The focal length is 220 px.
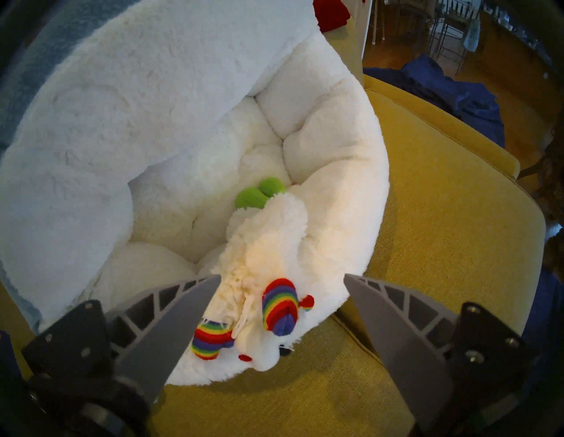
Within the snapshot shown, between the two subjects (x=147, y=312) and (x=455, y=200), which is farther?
(x=455, y=200)

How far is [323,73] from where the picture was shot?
301 mm

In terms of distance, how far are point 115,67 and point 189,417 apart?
14.62 inches

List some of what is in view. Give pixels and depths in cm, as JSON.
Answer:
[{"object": "green cactus", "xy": [259, 195], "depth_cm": 28.3}, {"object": "white llama", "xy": [268, 253], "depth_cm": 16.2}]

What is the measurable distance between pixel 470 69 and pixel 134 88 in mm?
3971

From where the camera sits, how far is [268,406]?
0.803ft

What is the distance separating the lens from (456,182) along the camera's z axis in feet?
1.362

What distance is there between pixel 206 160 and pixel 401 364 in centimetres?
30.3

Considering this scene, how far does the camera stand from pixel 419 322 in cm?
7.0

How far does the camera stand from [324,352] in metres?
0.288

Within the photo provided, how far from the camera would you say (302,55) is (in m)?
0.295

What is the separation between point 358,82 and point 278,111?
137 millimetres

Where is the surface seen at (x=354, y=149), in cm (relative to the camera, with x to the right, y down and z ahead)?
(10.0, -9.4, 28.7)

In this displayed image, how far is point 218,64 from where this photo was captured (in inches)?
5.55

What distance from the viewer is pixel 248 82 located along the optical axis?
204 mm

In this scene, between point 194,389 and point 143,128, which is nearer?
point 143,128

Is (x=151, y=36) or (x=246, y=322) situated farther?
(x=246, y=322)

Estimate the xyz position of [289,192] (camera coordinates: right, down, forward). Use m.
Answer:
(0.012, -0.037, 0.306)
